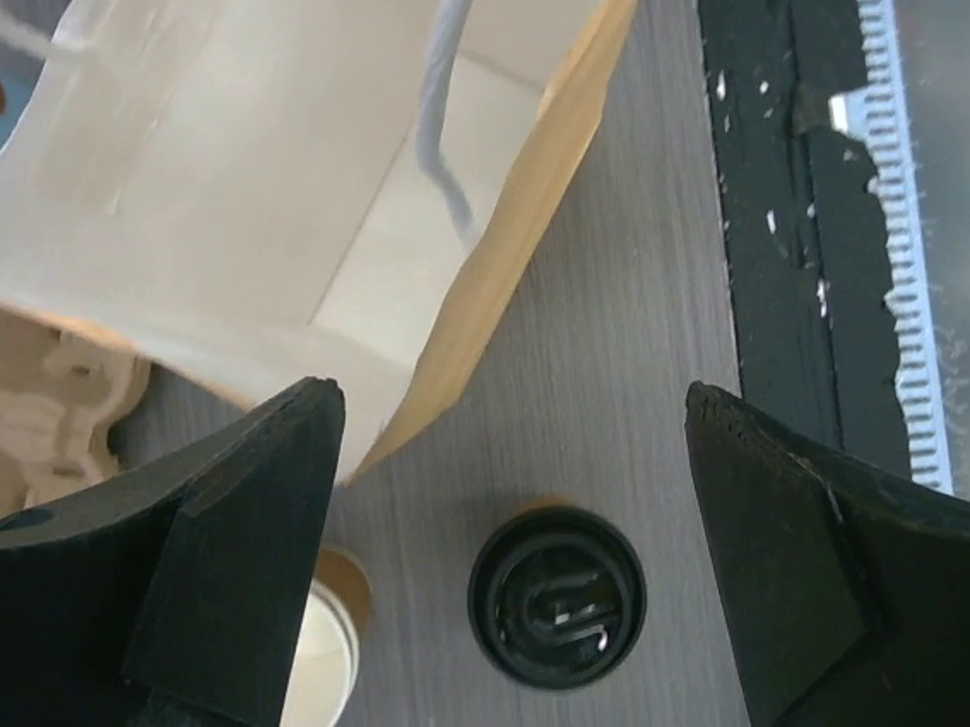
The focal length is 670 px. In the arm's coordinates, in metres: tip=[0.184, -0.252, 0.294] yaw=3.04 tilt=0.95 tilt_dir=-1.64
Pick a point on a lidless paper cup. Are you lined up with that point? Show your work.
Lidless paper cup: pixel (565, 599)
Spot straight below the gripper: (532, 382)
Error right in the image: about 0.017 m
Error up in the image: about -0.102 m
Image right, in the arm's axes = (cos(yaw), sin(yaw)) = (cos(3.04), sin(3.04)) = (-0.995, 0.101)
Image up, in the arm's axes = (-sin(yaw), cos(yaw)) = (-0.101, -0.995)
Move = error right * image right + error up * image up = 0.017 * (-0.995, 0.101) + (-0.102) * (-0.101, -0.995) = (-0.007, 0.103) m
New position = tip + move = (0.184, -0.252) + (-0.007, 0.103) = (0.177, -0.149) m
Distance to move = sqrt((-0.007)^2 + 0.103^2) = 0.103 m
Lined up (within 0.02 m)? 0.103 >= 0.02, so no
